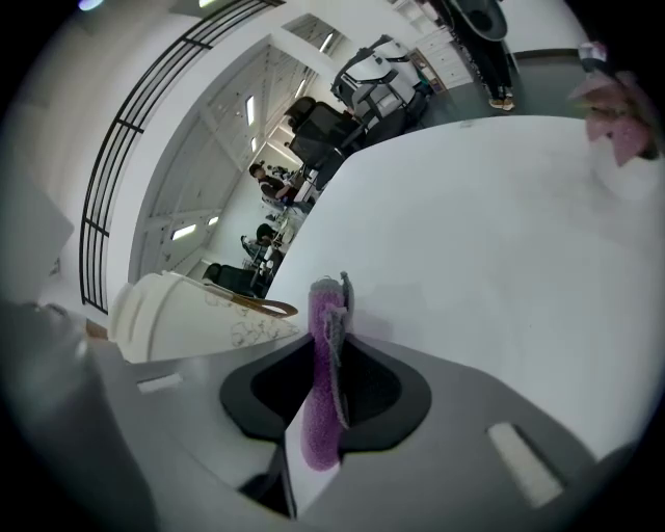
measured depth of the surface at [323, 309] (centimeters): 9.6
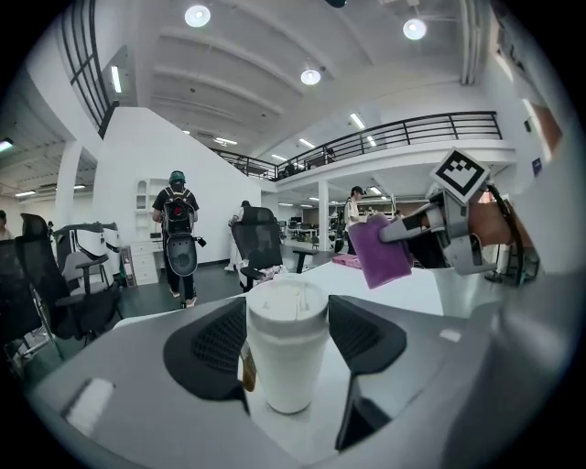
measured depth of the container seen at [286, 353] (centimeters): 8.0
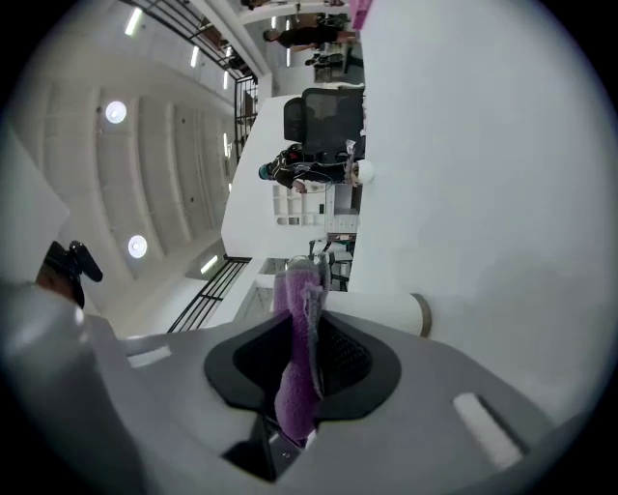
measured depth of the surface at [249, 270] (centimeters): 367.8
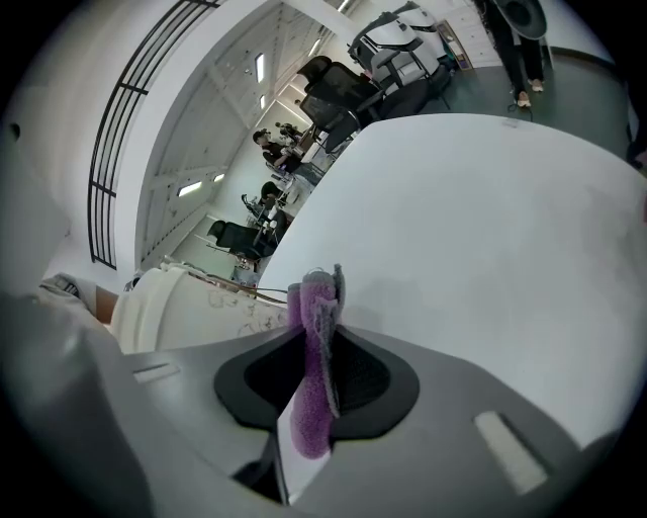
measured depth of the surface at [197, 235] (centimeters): 391.8
